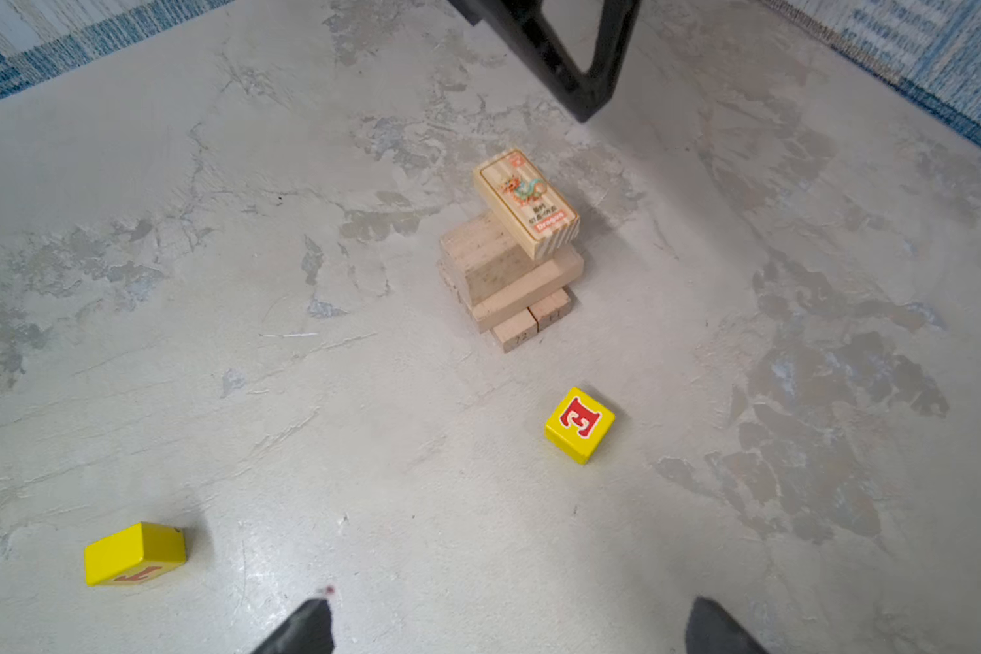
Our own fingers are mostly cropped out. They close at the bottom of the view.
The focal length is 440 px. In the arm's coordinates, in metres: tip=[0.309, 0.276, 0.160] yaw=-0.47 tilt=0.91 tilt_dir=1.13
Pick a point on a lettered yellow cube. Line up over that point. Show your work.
Lettered yellow cube: at (580, 423)
Spot straight below the gripper: (516, 616)
Gap right in the picture: about 0.036 m
Gap up in the picture: about 0.088 m
Picture right, in the arm's axes = (cos(yaw), sin(yaw)) = (cos(-0.47), sin(-0.47)) = (0.892, -0.453)
Picture up, in the arm's axes = (-sin(yaw), cos(yaw)) = (0.453, 0.892)
Move = gap right * picture right + gap up * picture up = 0.036 * (0.892, -0.453) + 0.088 * (0.453, 0.892) = (0.072, 0.062) m
Target = tip + move = (0.309, 0.276) + (0.072, 0.062) = (0.381, 0.338) m
Distance to move = sqrt(0.072^2 + 0.062^2) = 0.095 m
Lined up before moving (within 0.02 m)? 0.095 >= 0.02, so no
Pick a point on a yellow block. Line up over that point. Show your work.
Yellow block: at (140, 551)
Spot straight below the gripper: (516, 616)
Gap right in the picture: about -0.184 m
Gap up in the picture: about 0.029 m
Picture right, in the arm's axes = (cos(yaw), sin(yaw)) = (cos(-0.47), sin(-0.47)) = (0.892, -0.453)
Picture up, in the arm's axes = (-sin(yaw), cos(yaw)) = (0.453, 0.892)
Move = gap right * picture right + gap up * picture up = -0.184 * (0.892, -0.453) + 0.029 * (0.453, 0.892) = (-0.151, 0.109) m
Target = tip + move = (0.309, 0.276) + (-0.151, 0.109) = (0.158, 0.385) m
Distance to move = sqrt((-0.151)^2 + 0.109^2) = 0.186 m
Lined up before moving (within 0.02 m)? 0.186 >= 0.02, so no
